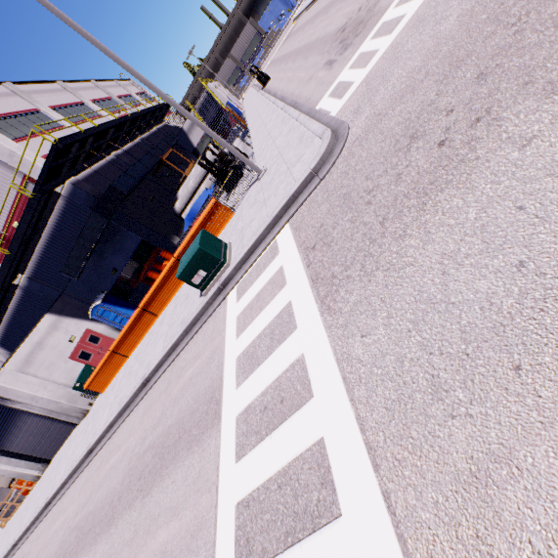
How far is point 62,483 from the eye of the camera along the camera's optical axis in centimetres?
1430

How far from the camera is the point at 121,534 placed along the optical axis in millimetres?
7001

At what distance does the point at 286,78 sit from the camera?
23441 millimetres

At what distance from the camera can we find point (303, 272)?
6.22 m

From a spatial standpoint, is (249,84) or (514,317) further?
(249,84)

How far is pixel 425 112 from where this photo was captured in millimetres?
5494

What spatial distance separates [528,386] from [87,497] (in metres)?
13.6

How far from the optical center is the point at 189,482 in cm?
574

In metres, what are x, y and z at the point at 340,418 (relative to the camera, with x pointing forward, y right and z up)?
(3.63, 0.74, -1.66)

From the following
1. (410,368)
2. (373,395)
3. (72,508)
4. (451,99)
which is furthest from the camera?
(72,508)

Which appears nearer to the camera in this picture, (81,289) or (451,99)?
(451,99)

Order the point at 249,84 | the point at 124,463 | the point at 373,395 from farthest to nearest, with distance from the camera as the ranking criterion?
1. the point at 249,84
2. the point at 124,463
3. the point at 373,395

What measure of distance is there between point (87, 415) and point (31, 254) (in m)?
11.3

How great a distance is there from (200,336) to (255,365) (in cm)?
405

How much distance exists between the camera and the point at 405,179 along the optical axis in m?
4.99

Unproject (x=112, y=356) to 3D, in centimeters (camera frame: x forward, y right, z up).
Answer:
(1647, -857, -403)

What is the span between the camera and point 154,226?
71.7ft

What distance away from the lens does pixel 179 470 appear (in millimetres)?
6282

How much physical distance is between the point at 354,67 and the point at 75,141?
14.5 meters

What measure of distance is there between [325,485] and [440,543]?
1.30 m

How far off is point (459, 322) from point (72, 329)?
24.5m

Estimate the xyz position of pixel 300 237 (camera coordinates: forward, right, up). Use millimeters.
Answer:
(7162, 513, 929)

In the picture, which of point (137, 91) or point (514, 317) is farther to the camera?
point (137, 91)
